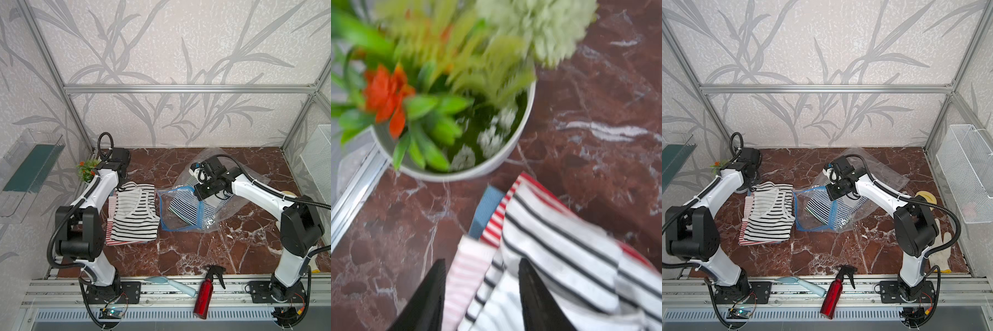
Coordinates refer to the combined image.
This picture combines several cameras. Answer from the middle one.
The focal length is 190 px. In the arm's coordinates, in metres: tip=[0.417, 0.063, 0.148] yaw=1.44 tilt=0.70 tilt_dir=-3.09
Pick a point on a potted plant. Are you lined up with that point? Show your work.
Potted plant: pixel (446, 114)
Spot straight below the gripper: (495, 239)
Gap right in the image ≈ -0.017 m
Gap up in the image ≈ 0.076 m
Image right, in the arm's axes = (cos(yaw), sin(yaw)) = (cos(1.44), sin(1.44)) = (0.130, 0.991)
Image up, in the arm's axes = (-sin(yaw), cos(yaw)) = (-0.991, 0.130)
Move = gap right × image right + gap up × image up = -0.017 × (0.130, 0.991) + 0.076 × (-0.991, 0.130) = (-0.078, -0.007) m
Goal = tip + move = (0.417, 0.063) + (-0.078, -0.007) = (0.339, 0.056) m
Distance to move = √((-0.078)² + (-0.007)²) = 0.078 m
Lined up (within 0.02 m)? 0.078 ≥ 0.02, so no
